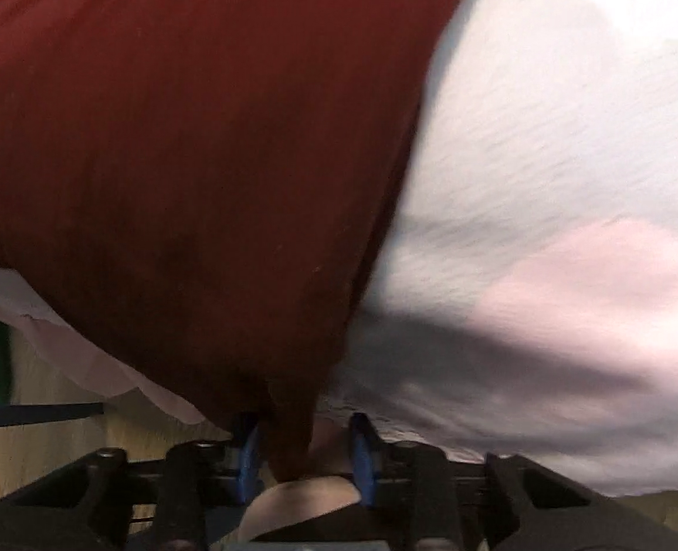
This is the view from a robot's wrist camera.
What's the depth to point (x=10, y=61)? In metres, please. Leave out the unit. 0.103
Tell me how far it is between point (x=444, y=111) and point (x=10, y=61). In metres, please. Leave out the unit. 0.136
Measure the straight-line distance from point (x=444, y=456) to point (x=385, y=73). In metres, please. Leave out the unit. 0.084
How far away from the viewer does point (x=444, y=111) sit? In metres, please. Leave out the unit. 0.086
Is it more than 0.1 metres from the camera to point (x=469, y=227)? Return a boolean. false
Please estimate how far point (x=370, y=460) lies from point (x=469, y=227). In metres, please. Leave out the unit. 0.056
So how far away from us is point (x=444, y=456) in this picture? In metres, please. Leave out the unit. 0.091
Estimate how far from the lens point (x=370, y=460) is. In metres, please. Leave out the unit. 0.094
